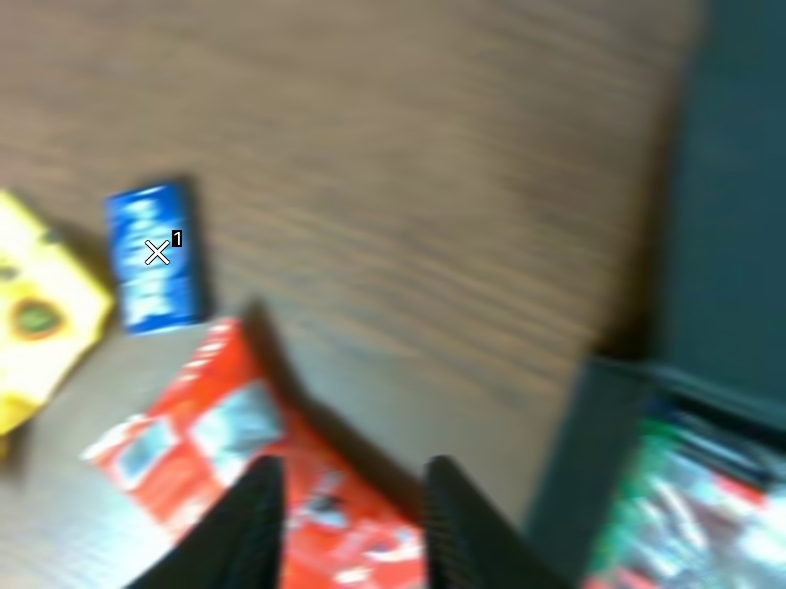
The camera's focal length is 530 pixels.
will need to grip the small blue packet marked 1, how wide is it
Roughly 1.9 inches
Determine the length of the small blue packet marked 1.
Roughly 3.1 inches
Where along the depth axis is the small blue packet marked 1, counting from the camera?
Roughly 11.1 inches
